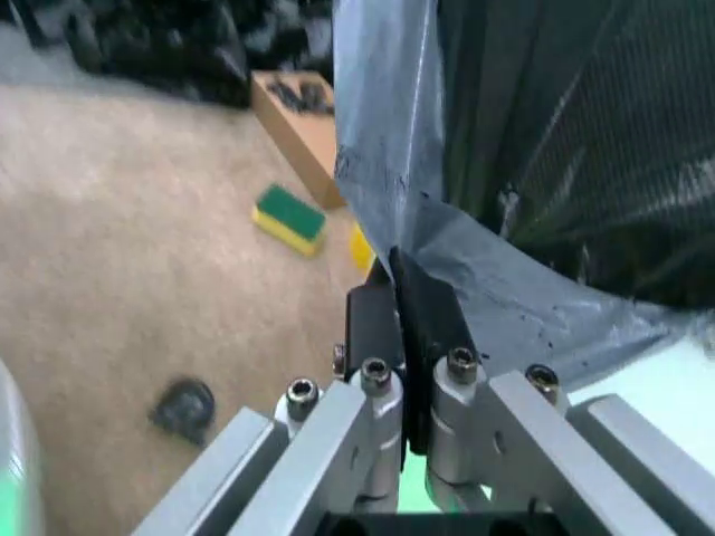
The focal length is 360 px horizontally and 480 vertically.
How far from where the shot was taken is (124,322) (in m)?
0.429

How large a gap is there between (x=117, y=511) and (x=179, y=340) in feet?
0.506

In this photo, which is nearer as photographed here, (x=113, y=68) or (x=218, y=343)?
(x=218, y=343)

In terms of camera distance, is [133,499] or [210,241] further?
[210,241]

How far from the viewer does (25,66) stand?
63.5 centimetres

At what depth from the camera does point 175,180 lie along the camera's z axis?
59.9cm

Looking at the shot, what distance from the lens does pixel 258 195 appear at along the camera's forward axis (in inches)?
25.56

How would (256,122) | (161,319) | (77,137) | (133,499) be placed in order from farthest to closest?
(256,122), (77,137), (161,319), (133,499)

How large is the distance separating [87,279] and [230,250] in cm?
18.1

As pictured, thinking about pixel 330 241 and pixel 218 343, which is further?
pixel 330 241

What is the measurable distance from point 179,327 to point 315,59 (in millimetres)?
658

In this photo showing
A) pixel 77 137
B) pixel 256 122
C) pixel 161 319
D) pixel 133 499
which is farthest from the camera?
pixel 256 122

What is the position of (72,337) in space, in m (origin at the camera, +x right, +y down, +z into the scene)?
(-0.311, 0.056, 0.398)

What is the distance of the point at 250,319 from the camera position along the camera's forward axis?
0.496 m

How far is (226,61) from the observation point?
2.455 ft

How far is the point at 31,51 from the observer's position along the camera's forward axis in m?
0.663

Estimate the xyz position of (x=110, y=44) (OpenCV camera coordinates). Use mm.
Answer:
(-458, -319, 678)

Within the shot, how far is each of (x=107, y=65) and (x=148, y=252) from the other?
37.6 centimetres

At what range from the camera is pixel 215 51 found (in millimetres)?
744

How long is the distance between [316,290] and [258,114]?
1.258ft

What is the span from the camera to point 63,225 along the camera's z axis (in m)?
0.479

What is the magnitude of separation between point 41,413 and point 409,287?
403mm

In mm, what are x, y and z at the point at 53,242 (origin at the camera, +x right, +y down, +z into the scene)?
(-382, -26, 458)
